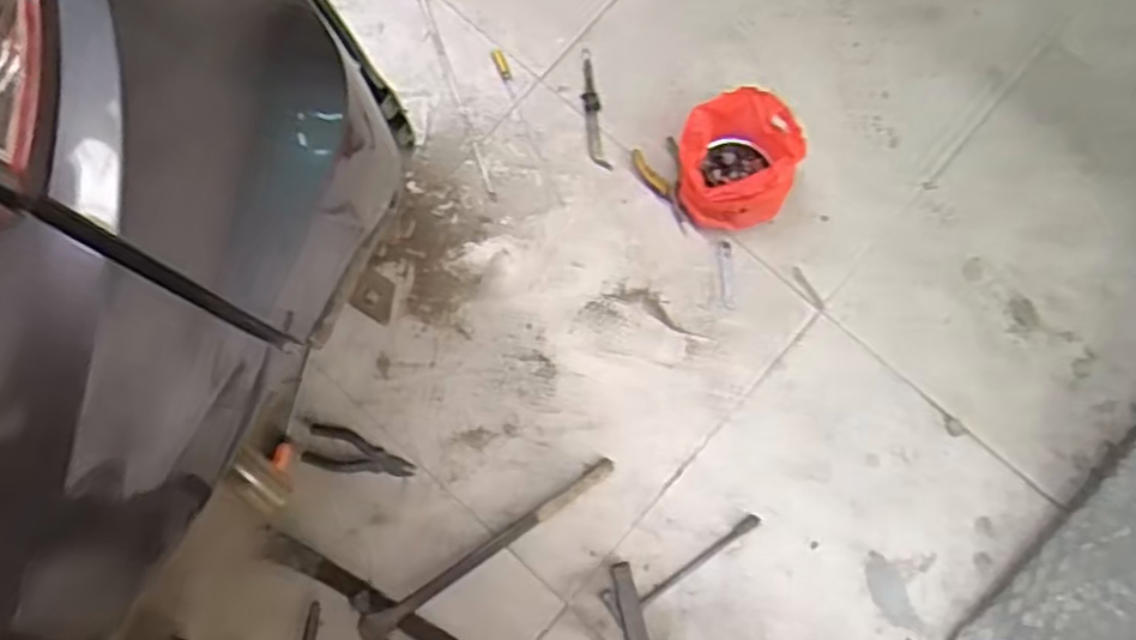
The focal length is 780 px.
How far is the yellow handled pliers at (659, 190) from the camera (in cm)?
124.6
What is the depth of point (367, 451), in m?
1.195
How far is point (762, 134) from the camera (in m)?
1.117
